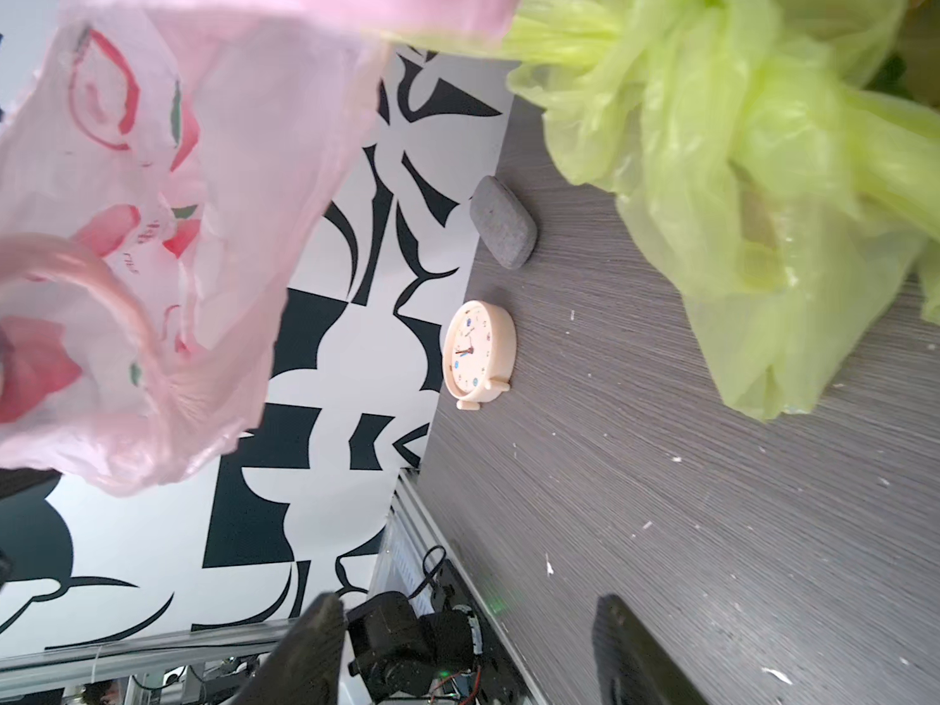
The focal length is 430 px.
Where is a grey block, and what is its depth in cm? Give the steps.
Pixel: (504, 221)
Endpoints: (481, 237), (522, 206)
Apparent size = √((522 - 481)² + (237 - 206)²) = 51 px
True size ≈ 6.8 cm
Distance from the camera = focal length × true size / apparent size = 430 × 6.8 / 51 = 57.3 cm
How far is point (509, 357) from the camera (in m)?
0.524
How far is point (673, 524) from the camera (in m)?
0.329
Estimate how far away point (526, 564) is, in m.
0.465
